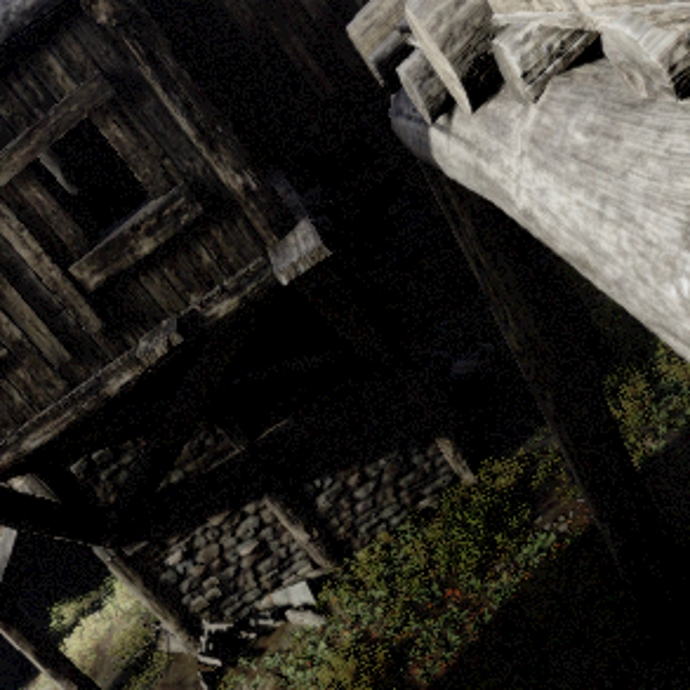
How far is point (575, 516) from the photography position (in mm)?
9200

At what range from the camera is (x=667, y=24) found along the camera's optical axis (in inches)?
60.9

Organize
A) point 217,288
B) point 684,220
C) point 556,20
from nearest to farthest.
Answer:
point 684,220 < point 556,20 < point 217,288

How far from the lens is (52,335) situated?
6973mm

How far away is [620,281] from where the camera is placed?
5.86ft

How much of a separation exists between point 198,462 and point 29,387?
11.4 feet

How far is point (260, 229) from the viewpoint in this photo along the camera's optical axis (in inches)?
276

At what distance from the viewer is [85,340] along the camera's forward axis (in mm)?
7100

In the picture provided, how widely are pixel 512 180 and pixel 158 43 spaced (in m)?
4.90

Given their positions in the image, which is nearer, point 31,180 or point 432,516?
point 31,180

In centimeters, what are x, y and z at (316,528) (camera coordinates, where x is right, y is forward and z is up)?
(-45, 1084, -269)

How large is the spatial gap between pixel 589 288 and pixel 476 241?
998 cm

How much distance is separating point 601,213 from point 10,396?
6.68 m

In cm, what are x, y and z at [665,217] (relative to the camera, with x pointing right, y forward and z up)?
(59, 155, 23)

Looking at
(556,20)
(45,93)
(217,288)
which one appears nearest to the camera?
(556,20)

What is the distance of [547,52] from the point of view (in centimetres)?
232

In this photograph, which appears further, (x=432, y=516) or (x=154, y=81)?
(x=432, y=516)

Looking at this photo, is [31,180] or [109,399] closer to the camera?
[31,180]

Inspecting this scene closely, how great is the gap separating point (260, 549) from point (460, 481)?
3.08 m

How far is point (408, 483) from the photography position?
1091 centimetres

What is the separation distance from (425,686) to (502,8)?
753 centimetres

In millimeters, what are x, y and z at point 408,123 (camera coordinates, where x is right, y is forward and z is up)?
(304, 4129, 1147)

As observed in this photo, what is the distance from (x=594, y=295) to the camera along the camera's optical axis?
14616 mm
